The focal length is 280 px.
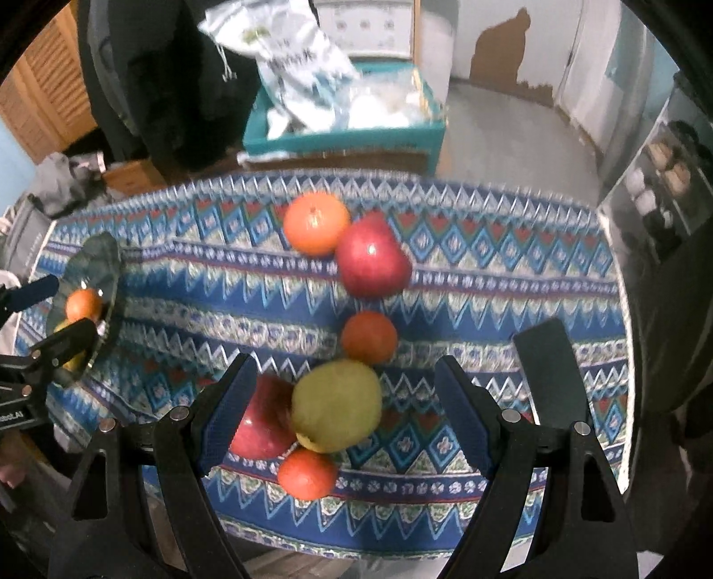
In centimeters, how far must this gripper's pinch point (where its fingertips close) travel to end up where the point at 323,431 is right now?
7.7

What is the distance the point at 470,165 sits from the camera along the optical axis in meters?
0.815

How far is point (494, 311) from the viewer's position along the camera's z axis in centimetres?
25.3

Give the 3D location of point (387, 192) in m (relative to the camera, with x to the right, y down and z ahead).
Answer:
(0.047, -0.106, 0.289)

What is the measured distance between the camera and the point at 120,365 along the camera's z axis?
245mm

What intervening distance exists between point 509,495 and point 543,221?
33.1cm

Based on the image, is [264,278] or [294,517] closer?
[294,517]

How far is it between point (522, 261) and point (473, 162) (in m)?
0.735

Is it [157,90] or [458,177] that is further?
[458,177]

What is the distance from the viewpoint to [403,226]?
289 millimetres

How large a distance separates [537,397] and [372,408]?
0.169 m

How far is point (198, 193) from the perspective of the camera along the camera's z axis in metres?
0.313

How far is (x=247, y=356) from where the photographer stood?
10.6 centimetres

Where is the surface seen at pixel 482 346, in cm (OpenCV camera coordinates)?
(13.5, 5.7, 24.2)

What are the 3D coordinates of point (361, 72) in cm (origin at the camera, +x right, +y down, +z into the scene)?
(3.7, -48.7, 47.9)

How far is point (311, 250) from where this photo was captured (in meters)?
0.259

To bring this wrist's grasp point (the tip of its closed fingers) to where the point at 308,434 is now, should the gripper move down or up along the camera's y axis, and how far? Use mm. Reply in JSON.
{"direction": "down", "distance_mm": 66}

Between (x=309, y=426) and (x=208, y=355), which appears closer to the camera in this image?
(x=309, y=426)

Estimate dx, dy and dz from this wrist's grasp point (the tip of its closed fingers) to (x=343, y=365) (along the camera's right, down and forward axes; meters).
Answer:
(-0.002, 0.022, 0.075)

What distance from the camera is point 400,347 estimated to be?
9.90 inches

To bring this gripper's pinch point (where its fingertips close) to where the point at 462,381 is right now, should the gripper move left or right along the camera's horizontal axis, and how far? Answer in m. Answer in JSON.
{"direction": "right", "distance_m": 0.041}

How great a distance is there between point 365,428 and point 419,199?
0.234 metres

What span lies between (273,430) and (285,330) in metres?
0.109

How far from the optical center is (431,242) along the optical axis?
28.4 cm

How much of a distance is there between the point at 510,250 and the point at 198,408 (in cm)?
31.8

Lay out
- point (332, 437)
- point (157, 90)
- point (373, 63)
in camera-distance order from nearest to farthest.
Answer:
point (332, 437)
point (157, 90)
point (373, 63)

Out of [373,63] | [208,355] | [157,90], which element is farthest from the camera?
[373,63]
